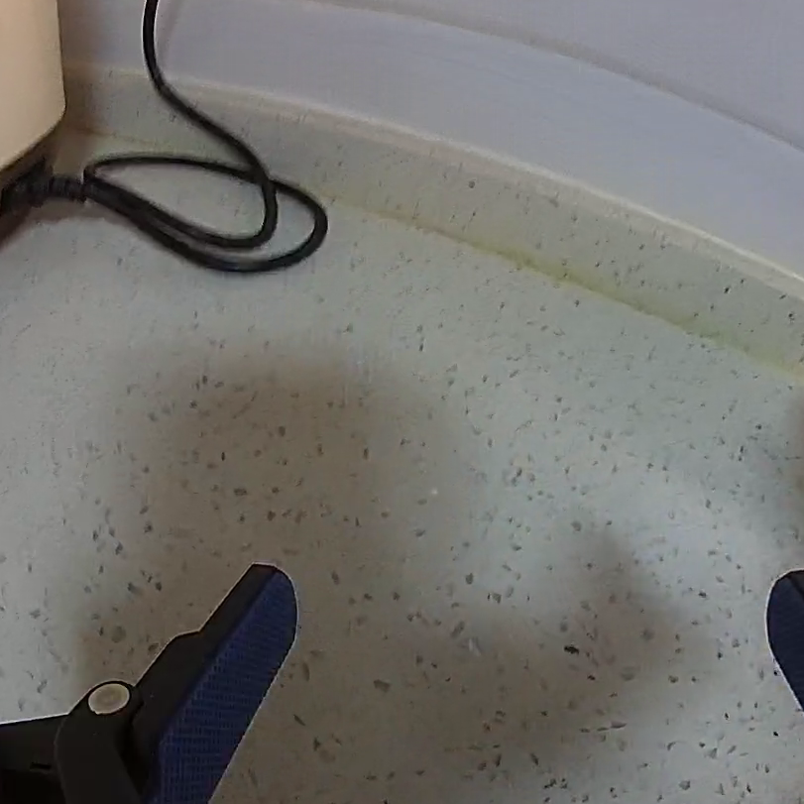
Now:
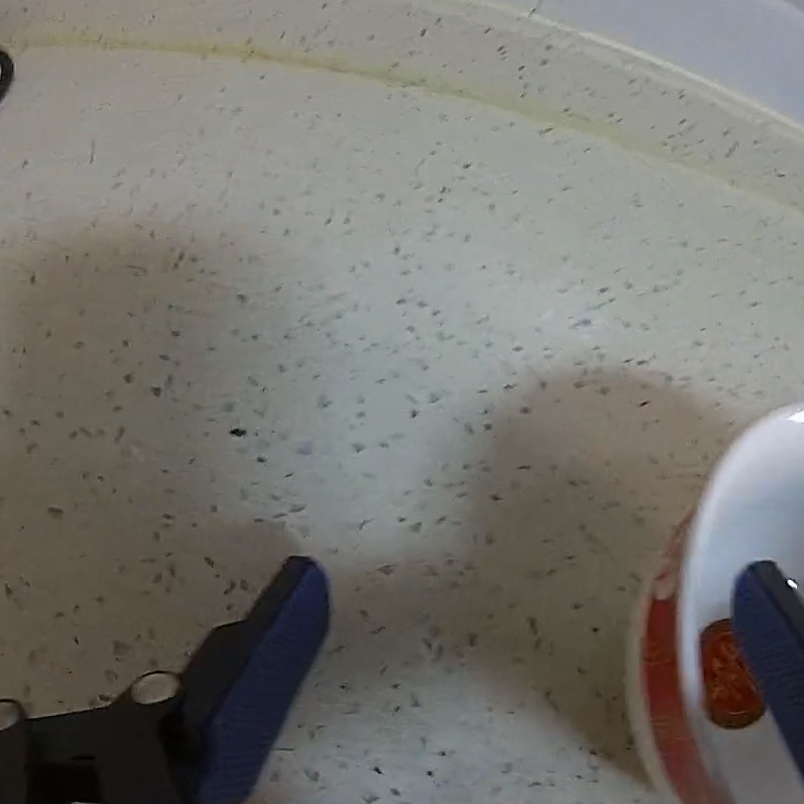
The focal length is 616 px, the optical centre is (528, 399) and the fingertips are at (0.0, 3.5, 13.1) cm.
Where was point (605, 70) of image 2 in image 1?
out of view
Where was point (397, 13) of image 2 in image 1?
[706, 267]
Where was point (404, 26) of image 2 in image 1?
[711, 281]
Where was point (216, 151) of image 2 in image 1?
[520, 356]
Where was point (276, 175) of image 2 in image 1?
[569, 390]
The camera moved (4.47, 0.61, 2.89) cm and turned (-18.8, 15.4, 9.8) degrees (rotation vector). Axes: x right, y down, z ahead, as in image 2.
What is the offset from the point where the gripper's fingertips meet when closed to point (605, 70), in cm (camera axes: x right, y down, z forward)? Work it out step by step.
Match in image 1: out of view, so can't triangulate
Depth: about 23.0 cm
Right of the camera: about 3.2 cm
Down from the camera: about -13.7 cm
From the fingertips = (right, down, depth) - fingertips = (3.2, -13.7, 23.0) - (0.0, 3.5, 13.1) = (3.2, -17.2, 9.9) cm
Between the fingers? no
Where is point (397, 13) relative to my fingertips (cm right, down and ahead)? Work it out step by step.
Match in image 1: (706, 267)
Lens distortion: too large to triangulate
Depth: about 20.4 cm
Right of the camera: about -5.2 cm
Down from the camera: about -15.2 cm
From the fingertips = (right, down, depth) - fingertips = (-5.2, -15.2, 20.4) - (0.0, 3.5, 13.1) = (-5.2, -18.7, 7.3) cm
Between the fingers? no
